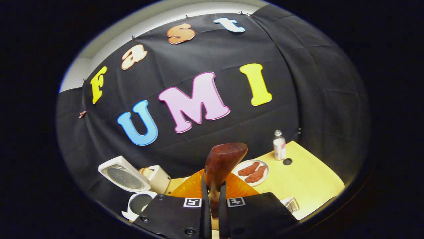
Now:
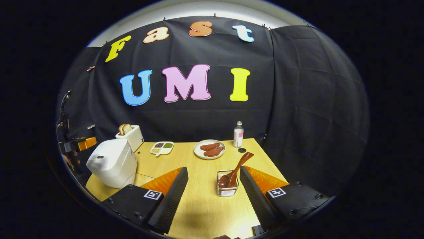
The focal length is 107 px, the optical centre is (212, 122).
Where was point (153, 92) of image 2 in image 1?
[159, 126]
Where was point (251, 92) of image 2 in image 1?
[272, 87]
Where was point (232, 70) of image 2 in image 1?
[242, 69]
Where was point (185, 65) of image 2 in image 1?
[184, 81]
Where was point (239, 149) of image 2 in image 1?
[284, 161]
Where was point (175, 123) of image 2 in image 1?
[200, 152]
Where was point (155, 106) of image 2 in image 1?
[168, 141]
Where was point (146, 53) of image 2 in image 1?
[131, 81]
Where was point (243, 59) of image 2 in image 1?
[247, 52]
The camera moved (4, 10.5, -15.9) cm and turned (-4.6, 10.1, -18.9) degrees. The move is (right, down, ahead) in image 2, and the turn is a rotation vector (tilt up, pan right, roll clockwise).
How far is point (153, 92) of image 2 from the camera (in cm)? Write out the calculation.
Match in image 1: (159, 126)
Lens distortion: too large to triangulate
Estimated depth ≈ 70.7 cm
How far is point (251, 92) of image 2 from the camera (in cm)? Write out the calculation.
Match in image 1: (272, 87)
Lens distortion: too large to triangulate
Estimated depth ≈ 84.1 cm
